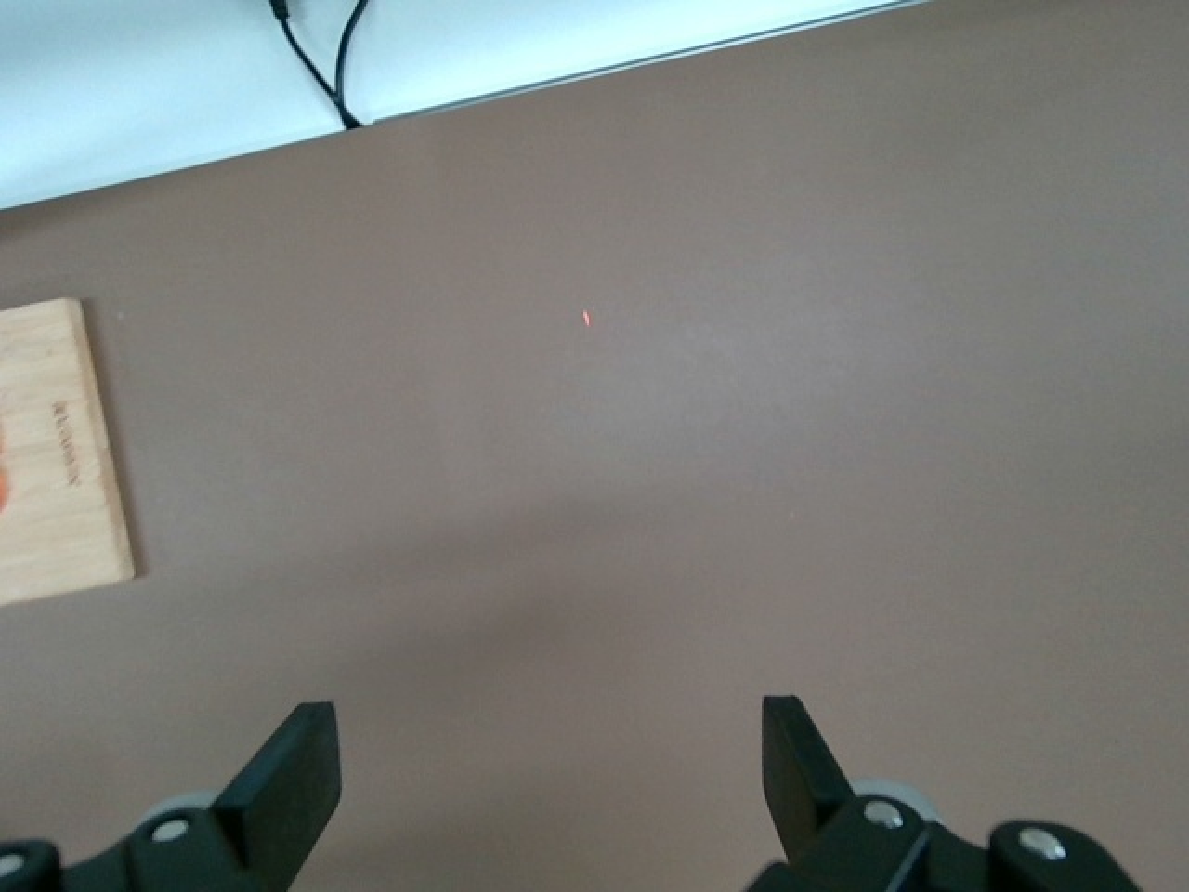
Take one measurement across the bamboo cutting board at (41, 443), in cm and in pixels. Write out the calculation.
Physical span: about 24.2 cm
Edges: (16, 308), (69, 591)
Apparent span = sqrt((69 - 16)^2 + (591 - 308)^2) = 288 px
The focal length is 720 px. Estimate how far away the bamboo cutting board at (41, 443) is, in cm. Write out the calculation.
Depth = focal length * physical span / apparent span = 720 * 24.2 / 288 = 60.5 cm
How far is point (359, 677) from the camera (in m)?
0.603
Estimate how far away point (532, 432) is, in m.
0.595
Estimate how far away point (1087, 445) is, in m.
0.579
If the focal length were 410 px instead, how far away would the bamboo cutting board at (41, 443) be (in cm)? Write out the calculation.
Depth = focal length * physical span / apparent span = 410 * 24.2 / 288 = 34.5 cm
